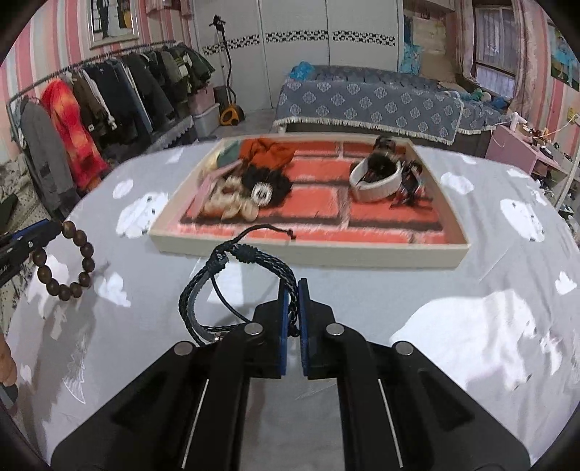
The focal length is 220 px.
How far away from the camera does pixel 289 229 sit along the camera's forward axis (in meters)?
0.24

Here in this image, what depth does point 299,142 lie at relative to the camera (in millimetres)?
363

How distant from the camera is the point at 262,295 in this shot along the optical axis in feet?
0.63

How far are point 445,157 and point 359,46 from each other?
319.5 centimetres

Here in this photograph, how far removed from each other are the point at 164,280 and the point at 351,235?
205mm

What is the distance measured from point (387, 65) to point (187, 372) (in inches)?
144.63

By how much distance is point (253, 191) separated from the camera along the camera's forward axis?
25.5cm

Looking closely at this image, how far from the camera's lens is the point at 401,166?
0.814ft

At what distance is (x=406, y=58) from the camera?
2.19 meters

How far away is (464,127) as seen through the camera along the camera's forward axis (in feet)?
3.74

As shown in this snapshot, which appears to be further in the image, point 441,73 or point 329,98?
point 441,73

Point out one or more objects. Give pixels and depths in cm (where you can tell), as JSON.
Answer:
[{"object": "table", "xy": [471, 326]}, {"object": "tray", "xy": [319, 252], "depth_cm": 18.8}, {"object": "braided cord bracelet", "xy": [232, 286]}, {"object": "white band", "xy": [377, 179]}, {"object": "bead bracelet", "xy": [69, 261]}]

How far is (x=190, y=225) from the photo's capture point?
26.4cm

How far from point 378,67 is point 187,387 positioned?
3649mm

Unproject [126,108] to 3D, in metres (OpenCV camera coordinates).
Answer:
(-1.140, -0.851, 1.076)

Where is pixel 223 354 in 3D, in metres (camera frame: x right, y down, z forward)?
(-0.021, 0.039, 0.060)

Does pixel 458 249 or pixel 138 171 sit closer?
pixel 458 249

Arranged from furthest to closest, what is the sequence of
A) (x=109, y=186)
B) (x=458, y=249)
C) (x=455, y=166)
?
(x=109, y=186), (x=455, y=166), (x=458, y=249)
